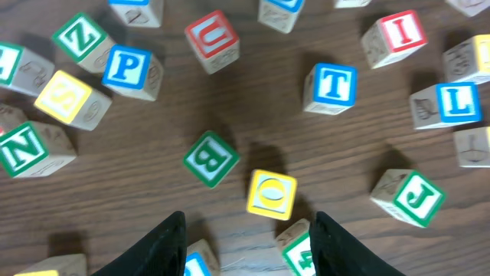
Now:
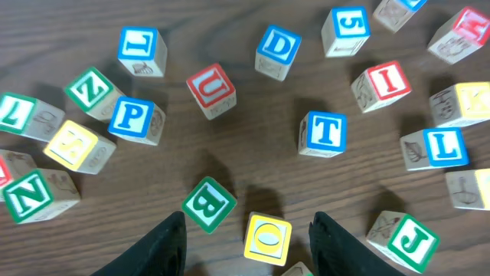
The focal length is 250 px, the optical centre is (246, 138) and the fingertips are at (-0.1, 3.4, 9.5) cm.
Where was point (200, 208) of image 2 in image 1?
[201, 163]
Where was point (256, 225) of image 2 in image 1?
[259, 180]
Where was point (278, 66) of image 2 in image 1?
[284, 14]
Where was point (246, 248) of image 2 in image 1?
[250, 203]
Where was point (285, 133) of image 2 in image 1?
[290, 89]
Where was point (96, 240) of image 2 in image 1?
[96, 196]
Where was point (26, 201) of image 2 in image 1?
[19, 154]
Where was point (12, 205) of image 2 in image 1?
[5, 158]
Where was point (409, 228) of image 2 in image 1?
[416, 184]
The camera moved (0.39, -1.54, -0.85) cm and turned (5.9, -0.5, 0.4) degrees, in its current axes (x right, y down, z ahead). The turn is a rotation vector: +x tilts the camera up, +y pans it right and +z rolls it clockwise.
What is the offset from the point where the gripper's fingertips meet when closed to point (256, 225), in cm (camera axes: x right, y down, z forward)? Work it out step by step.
In image 1: (259, 180)
Lens distortion: small
Corrected for the turn = (259, 180) rotated by (-5.9, 0.5, -0.4) degrees = (262, 207)
Parallax in y = 207 - 225 = -18 px
Pixels from centre = 207 - 138 = 69 px
Depth = (focal length * move down - pixels from centre * move ahead) / parallax = (250 * (-1.54) - 69 * (-0.85)) / (-18) = (-385 - (-58.65)) / (-18) = -326.35 / (-18) = 18.1 cm
Right of the camera = (x - centre x) * depth / focal length = (256 - 246) * 18.1 / 250 = 0.7 cm
Down from the camera = (y - centre y) * depth / focal length = (225 - 138) * 18.1 / 250 = 6.3 cm
Offset = (right, down, depth) - fingertips = (0.7, 6.3, 18.1) - (-0.1, 3.4, 9.5) = (0.8, 2.9, 8.6) cm
Would the fingertips close on that exact spot? no
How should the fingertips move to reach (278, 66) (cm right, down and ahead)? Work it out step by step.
In image 1: (284, 14)
Lens distortion: small
Corrected for the turn = (284, 14) rotated by (-5.9, 0.5, -0.4) degrees = (284, 44)
Parallax in y = 44 - 66 = -22 px
Pixels from centre = 44 - 138 = -94 px
Depth = (focal length * move down - pixels from centre * move ahead) / parallax = (250 * (-1.54) - (-94) * (-0.85)) / (-22) = (-385 - 79.9) / (-22) = -464.9 / (-22) = 21.1 cm
Right of the camera = (x - centre x) * depth / focal length = (278 - 246) * 21.1 / 250 = 2.7 cm
Down from the camera = (y - centre y) * depth / focal length = (66 - 138) * 21.1 / 250 = -6.1 cm
Offset = (right, down, depth) - fingertips = (2.7, -6.1, 21.1) - (-0.1, 3.4, 9.5) = (2.8, -9.5, 11.6) cm
Would the fingertips close on that exact spot? no
